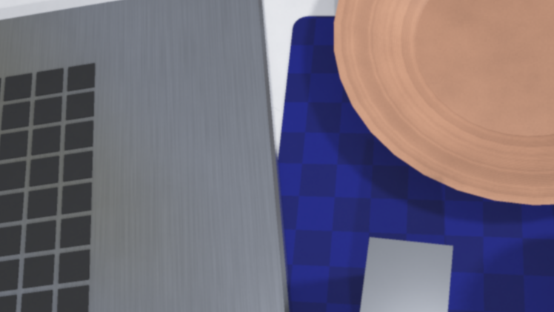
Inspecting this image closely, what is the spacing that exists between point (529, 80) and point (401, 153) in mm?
85

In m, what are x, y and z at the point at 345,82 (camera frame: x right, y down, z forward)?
(0.036, -0.039, 0.416)

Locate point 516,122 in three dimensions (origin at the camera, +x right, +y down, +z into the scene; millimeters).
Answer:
(124, -17, 407)

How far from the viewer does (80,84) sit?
45.2cm

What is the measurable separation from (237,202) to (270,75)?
8.5cm

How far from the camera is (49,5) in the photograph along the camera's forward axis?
1.635 ft

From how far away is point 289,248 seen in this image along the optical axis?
0.40 m

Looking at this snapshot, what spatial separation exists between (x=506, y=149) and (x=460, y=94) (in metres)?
0.04

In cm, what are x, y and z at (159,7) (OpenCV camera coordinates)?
(-6.9, -8.8, 46.9)

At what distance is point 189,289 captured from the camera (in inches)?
15.29

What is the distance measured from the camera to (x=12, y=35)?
477 millimetres

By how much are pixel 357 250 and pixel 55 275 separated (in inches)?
6.05

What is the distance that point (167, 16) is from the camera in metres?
0.46

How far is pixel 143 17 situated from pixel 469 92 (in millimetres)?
194

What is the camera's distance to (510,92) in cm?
41.5

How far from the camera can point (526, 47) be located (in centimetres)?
42.5

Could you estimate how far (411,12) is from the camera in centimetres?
44.4
